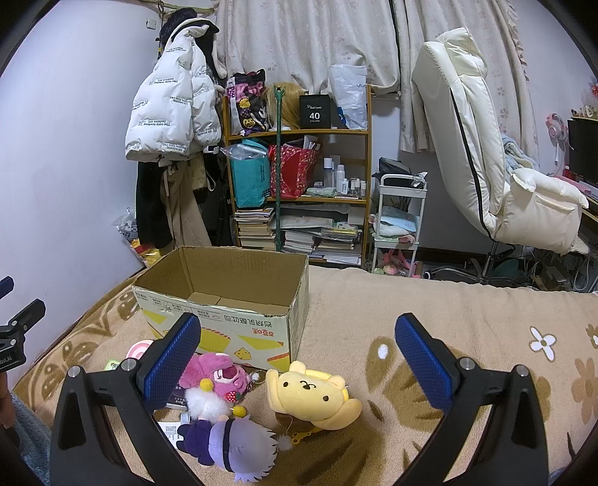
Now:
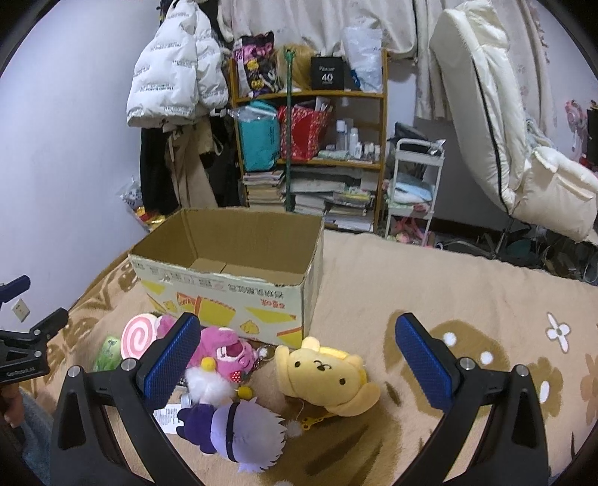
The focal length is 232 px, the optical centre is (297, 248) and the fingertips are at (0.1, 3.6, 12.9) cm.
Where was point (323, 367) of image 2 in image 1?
[308, 387]
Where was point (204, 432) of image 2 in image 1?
[202, 445]
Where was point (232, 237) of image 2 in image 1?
[225, 273]
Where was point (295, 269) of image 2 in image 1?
[281, 302]
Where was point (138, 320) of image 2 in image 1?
[139, 346]
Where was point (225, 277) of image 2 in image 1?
[221, 309]
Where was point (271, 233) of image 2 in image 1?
[260, 269]
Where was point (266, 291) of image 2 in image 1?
[257, 321]
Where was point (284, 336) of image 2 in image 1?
[274, 361]
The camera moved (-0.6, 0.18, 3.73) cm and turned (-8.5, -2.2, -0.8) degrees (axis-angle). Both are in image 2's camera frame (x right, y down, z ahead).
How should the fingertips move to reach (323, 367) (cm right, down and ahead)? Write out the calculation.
Same point in image 1: (308, 387)
Lens distortion: too large to triangulate
Estimated depth ~ 20.1 cm
Right of the camera ~ 2.5 cm
Down from the camera ~ 11.5 cm
From the fingertips = (right, down, depth) - fingertips = (2.5, 11.5, 20.1) - (0.1, 3.6, 12.9) = (2.4, 7.9, 7.2) cm
Between the fingers? no
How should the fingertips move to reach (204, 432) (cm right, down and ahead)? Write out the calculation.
Same point in image 1: (202, 445)
Lens distortion: too large to triangulate
Estimated depth ~ 15.4 cm
Right of the camera ~ -8.9 cm
Down from the camera ~ 17.5 cm
From the fingertips = (right, down, depth) - fingertips = (-8.9, 17.5, 15.4) - (0.1, 3.6, 12.9) = (-9.0, 13.9, 2.5) cm
Between the fingers? no
